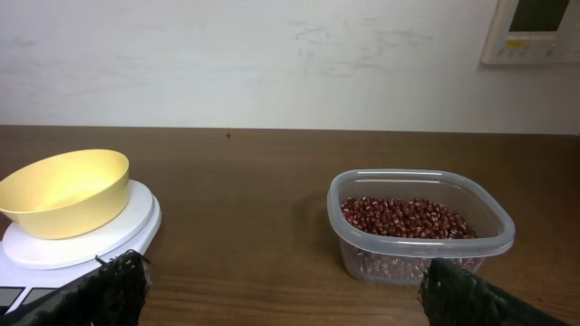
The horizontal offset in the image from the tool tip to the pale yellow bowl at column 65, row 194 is 10.4 inches left.
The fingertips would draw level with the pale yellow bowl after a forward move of 8.8 inches.
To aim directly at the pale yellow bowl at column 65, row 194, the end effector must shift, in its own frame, down.
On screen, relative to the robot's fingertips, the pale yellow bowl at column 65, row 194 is higher.
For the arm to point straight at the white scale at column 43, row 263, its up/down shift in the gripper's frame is 5.0 inches down.
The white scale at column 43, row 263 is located 11.6 inches from the end effector's fingertips.
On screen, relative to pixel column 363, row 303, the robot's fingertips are higher.
